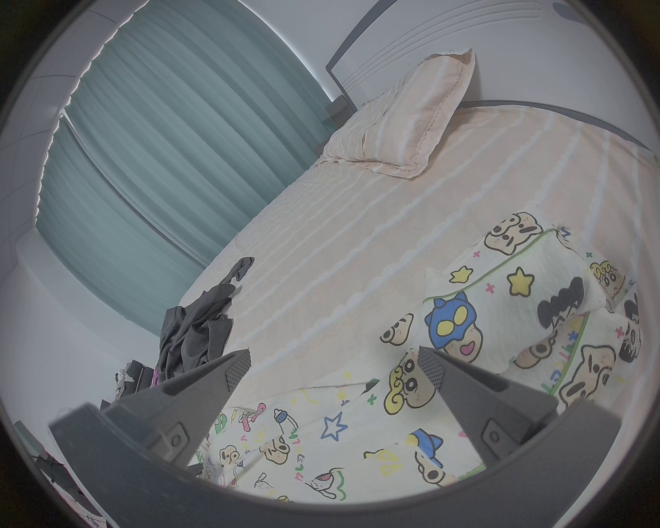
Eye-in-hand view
What is the depth value of the point at 296,245?
A: 19.3 cm
B: 42.8 cm
C: 28.8 cm
B
In the actual world, the point at 296,245 is how far from the point at 280,387?
A: 30.6 cm
B: 15.5 cm
A
From this vantage point, how far off is the point at 321,404?
A: 7.4 cm
B: 32.8 cm
C: 15.5 cm
C
If I'm looking through this camera, how far away is the point at 280,387?
A: 39.8 cm
B: 20.7 cm
B
How far from the camera would you say the point at 233,225 is?
A: 138.6 cm
B: 207.7 cm
C: 92.4 cm
A
